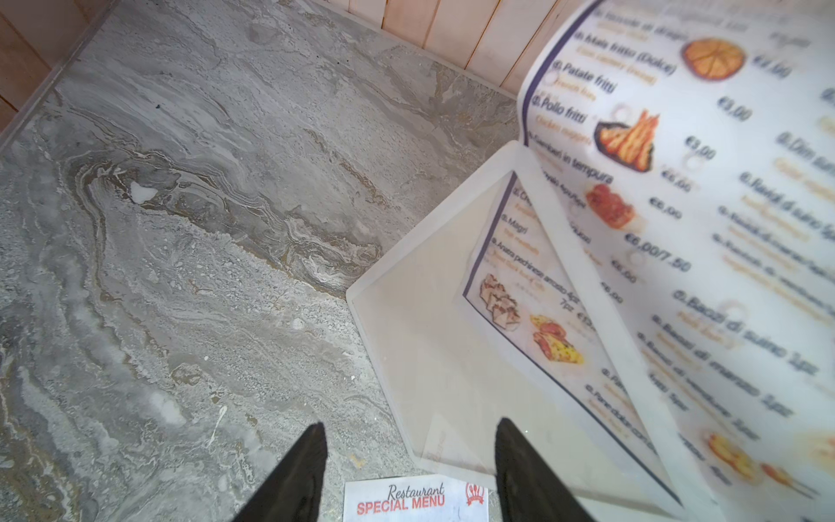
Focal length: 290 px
- end effector approach distance the DIM SUM INN sheet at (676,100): 3.8 cm.
- fingertip centering move for the DIM SUM INN sheet: 8.1 cm right / 9.0 cm up.
